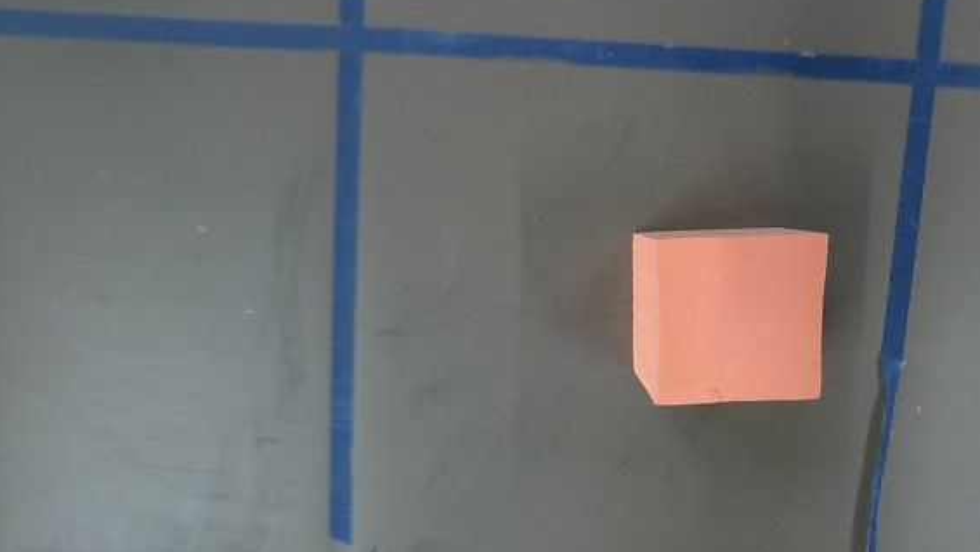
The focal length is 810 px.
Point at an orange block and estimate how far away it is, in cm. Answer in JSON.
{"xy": [727, 301], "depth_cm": 28.6}
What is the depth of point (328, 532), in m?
0.361
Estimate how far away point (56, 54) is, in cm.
32.4
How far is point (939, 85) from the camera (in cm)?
33.2
